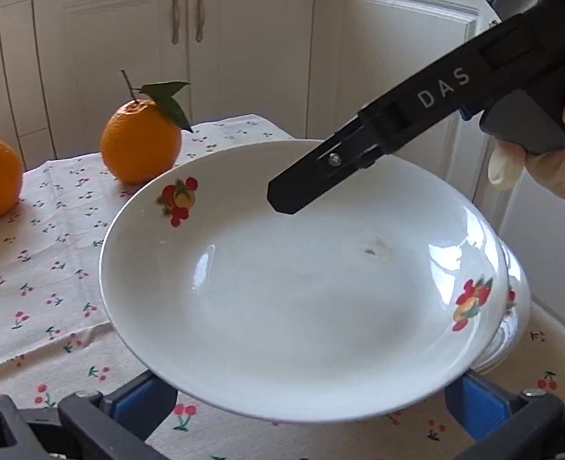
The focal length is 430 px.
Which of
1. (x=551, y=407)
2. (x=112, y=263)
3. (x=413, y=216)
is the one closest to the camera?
(x=551, y=407)

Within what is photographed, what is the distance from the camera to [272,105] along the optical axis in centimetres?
124.0

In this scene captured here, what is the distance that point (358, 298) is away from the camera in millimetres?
185

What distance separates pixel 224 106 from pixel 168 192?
1.010 metres

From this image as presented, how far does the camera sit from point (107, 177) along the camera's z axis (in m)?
0.423

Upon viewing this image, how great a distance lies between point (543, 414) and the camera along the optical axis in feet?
0.237

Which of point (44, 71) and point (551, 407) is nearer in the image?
point (551, 407)

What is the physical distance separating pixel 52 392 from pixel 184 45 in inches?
38.90

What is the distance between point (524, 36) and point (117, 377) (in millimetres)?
259

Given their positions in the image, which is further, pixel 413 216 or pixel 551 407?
pixel 413 216

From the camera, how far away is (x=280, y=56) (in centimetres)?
116.0

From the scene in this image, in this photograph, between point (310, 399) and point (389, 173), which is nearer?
point (310, 399)

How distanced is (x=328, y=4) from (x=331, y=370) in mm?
1143

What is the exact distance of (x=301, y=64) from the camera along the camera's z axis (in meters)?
1.206

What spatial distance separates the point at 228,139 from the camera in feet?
1.651

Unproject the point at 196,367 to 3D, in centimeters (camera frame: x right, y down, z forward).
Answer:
(-3.0, 4.7, 13.9)

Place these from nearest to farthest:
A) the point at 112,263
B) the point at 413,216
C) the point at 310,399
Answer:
the point at 310,399, the point at 112,263, the point at 413,216

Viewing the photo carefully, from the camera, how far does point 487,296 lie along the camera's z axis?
5.85 inches

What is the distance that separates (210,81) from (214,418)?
40.93 inches

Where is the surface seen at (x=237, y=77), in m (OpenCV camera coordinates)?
(-0.130, -0.428, 1.130)

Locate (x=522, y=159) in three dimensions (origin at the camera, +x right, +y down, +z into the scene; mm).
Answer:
(117, -37, 183)

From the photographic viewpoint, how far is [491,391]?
0.328 feet

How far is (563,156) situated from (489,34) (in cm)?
8.2
